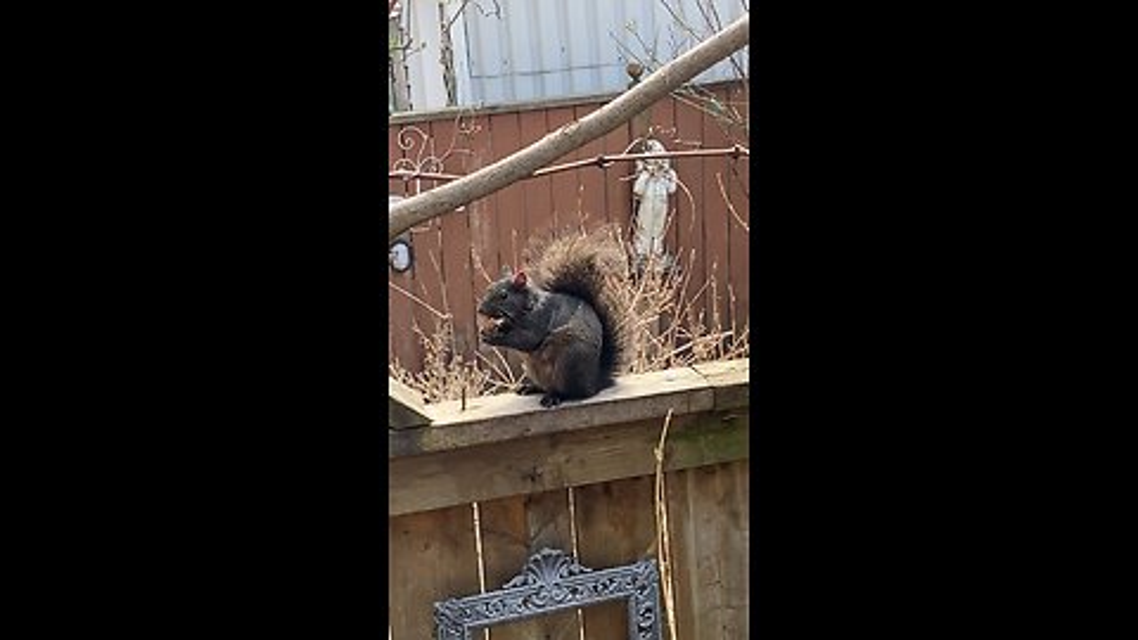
To fit around the tree branch at (567, 136), the fingers should spread 3 centimeters.
The black squirrel appears at a camera distance of 284 centimeters.
